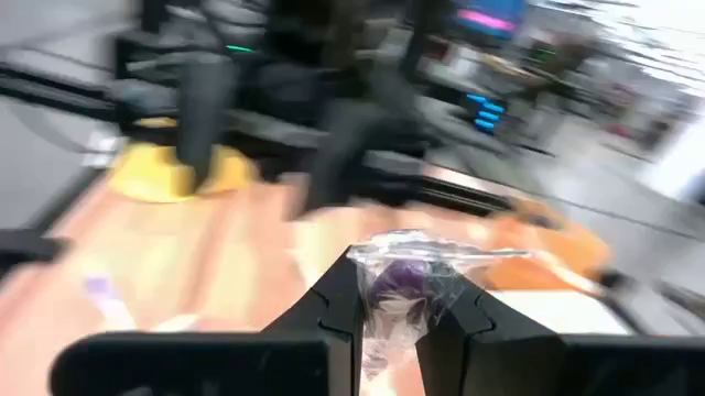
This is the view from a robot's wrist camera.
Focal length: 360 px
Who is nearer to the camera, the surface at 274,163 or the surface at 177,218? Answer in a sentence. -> It's the surface at 274,163.
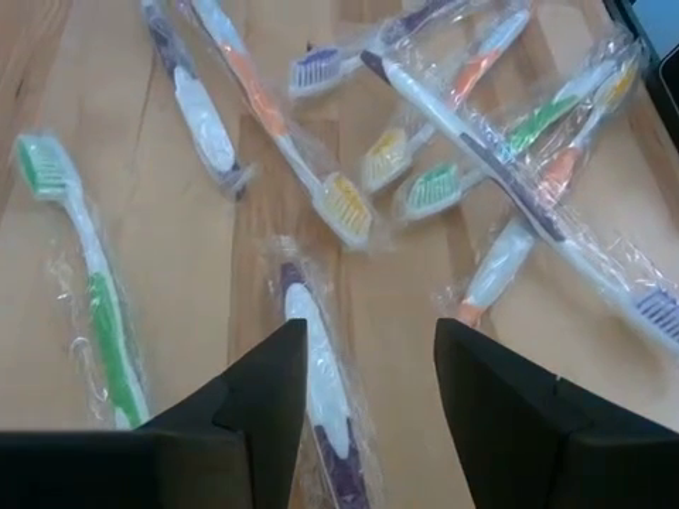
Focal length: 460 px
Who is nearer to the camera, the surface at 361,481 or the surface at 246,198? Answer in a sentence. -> It's the surface at 361,481.
